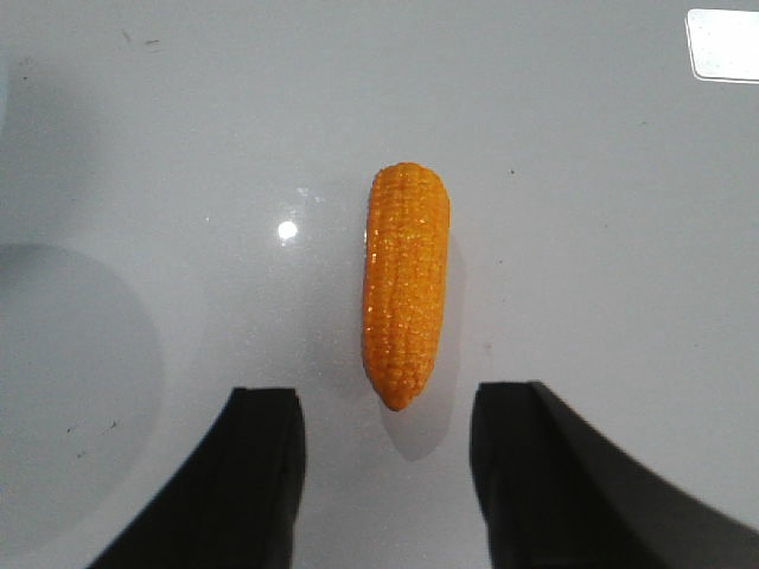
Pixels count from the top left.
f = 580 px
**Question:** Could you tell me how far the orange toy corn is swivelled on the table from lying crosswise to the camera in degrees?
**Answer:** 86

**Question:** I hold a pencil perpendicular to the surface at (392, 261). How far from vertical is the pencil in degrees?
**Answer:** 5

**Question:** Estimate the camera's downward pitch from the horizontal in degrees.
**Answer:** 64

